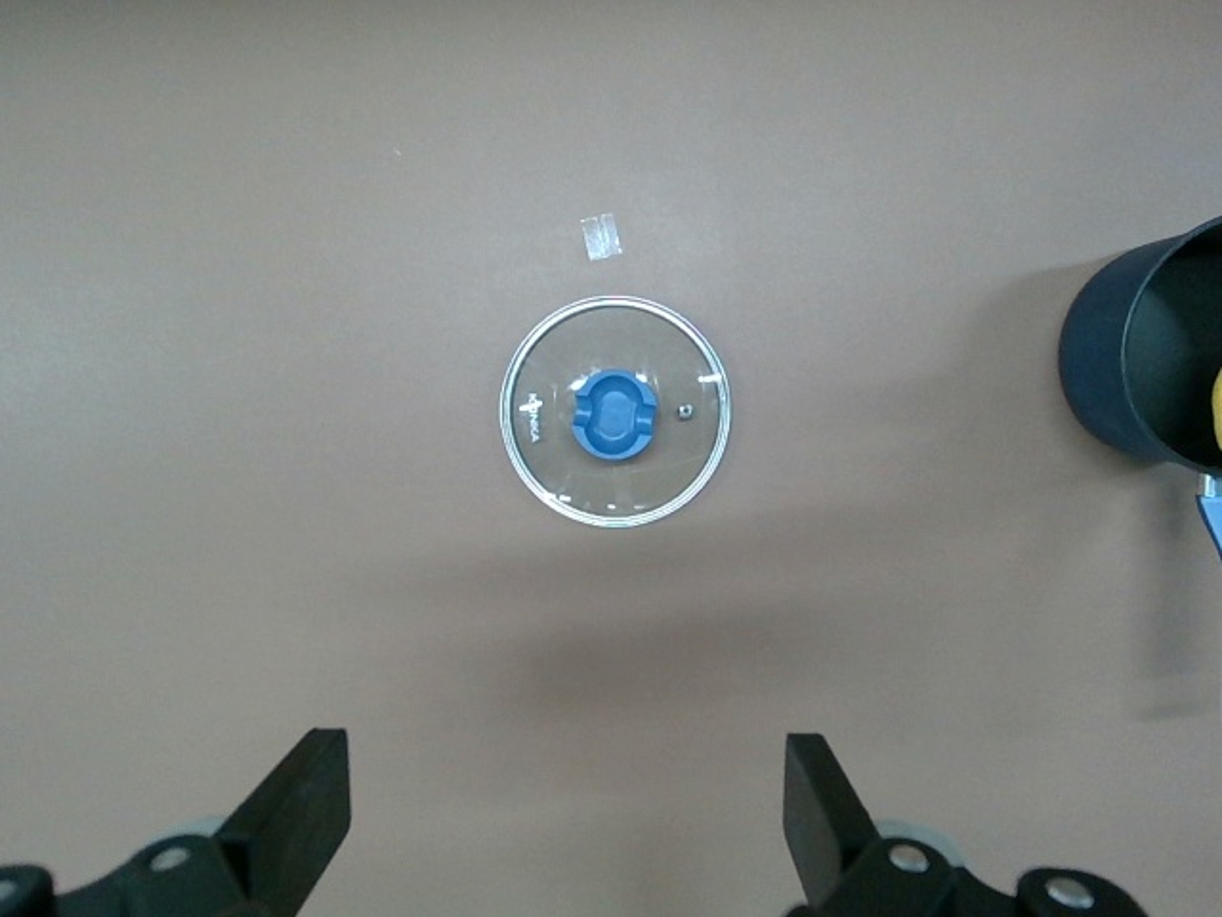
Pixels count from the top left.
Q: Could you estimate how far the blue knob is from the camera? Say it as you would aloud.
A: Twenty inches.
Q: For my lab report, what is the width of the blue knob? Say it as you would aloud.
A: Two inches.
